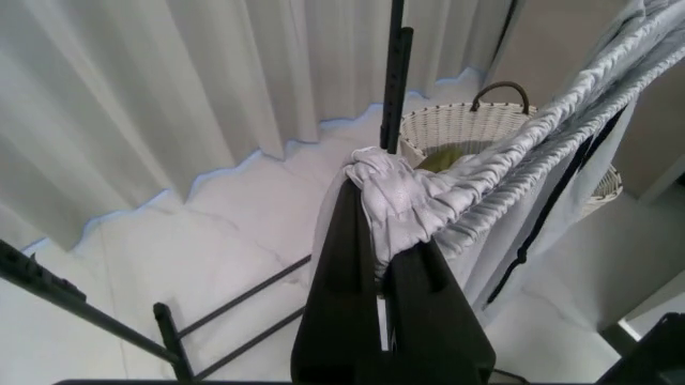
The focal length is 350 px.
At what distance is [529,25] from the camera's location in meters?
1.39

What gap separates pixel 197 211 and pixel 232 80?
0.51 m

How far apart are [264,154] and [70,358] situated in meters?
0.95

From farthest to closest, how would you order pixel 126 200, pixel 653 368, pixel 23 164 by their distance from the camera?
pixel 126 200 → pixel 23 164 → pixel 653 368

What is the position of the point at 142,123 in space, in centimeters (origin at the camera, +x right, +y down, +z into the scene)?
(-63.3, -22.7, 110.1)

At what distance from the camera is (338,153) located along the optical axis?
1.50 m

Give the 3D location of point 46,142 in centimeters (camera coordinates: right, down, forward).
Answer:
(-89.9, -15.8, 104.4)

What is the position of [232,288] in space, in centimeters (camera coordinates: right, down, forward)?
(-35.3, 30.9, 113.4)

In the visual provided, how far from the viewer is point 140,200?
1.33m

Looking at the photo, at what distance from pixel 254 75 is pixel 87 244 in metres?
0.87

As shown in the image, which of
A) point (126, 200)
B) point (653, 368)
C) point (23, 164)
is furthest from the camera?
point (126, 200)

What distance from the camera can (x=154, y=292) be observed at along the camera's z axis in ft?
3.71

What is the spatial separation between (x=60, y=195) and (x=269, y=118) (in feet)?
2.51

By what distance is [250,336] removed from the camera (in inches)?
40.87

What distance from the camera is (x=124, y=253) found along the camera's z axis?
48.15 inches

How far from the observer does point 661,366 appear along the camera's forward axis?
0.50 metres

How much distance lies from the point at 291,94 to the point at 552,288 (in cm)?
113.1

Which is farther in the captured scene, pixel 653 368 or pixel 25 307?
pixel 25 307

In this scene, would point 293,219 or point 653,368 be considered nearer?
point 653,368

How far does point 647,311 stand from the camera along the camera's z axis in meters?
0.94

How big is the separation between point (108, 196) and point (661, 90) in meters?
1.95

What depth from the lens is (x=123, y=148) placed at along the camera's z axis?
3.859ft
